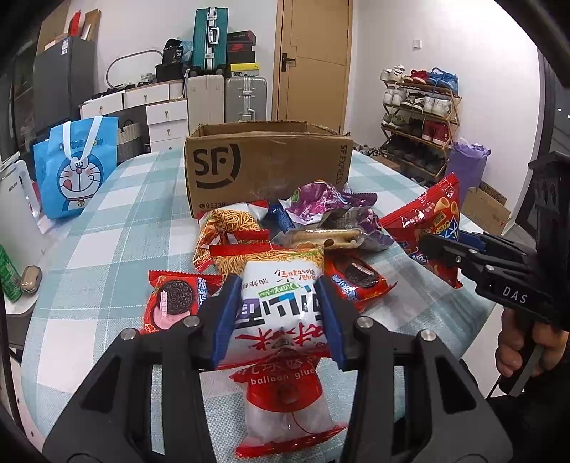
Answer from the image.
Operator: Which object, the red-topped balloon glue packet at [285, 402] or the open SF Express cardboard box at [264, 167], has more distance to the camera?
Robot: the open SF Express cardboard box
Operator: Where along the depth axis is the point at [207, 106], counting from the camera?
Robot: about 184.6 cm
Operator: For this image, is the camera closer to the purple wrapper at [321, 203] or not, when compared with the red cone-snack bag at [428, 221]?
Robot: no
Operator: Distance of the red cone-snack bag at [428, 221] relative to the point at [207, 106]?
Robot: about 218.9 cm
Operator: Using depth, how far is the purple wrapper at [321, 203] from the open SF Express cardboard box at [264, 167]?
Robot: about 10.1 cm
